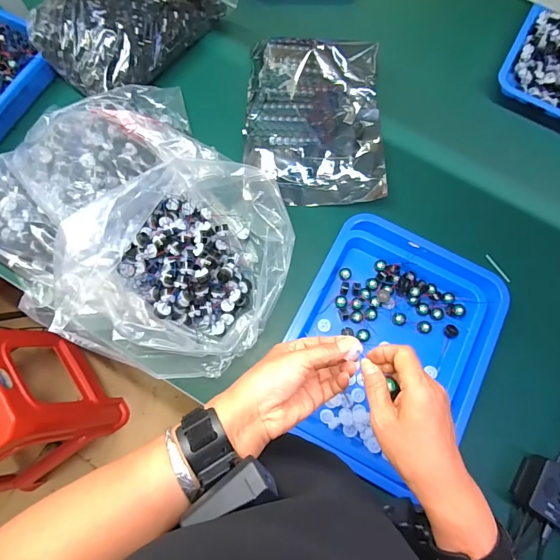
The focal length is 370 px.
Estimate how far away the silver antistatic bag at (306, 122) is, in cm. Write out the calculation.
Edge pixels: (315, 39), (315, 206)
Actual size ≈ 31.1 cm
Size in the image = 206 − 39 = 167 px
Distance from the camera = focal length × actual size ÷ size in the image = 370 × 31.1 ÷ 167 = 68.9 cm
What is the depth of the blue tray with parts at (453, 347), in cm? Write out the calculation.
Edge pixels: (463, 257), (355, 471)
Actual size ≈ 38.0 cm
Size in the image = √((463 − 355)² + (471 − 257)²) = 240 px
Distance from the camera = focal length × actual size ÷ size in the image = 370 × 38.0 ÷ 240 = 58.6 cm
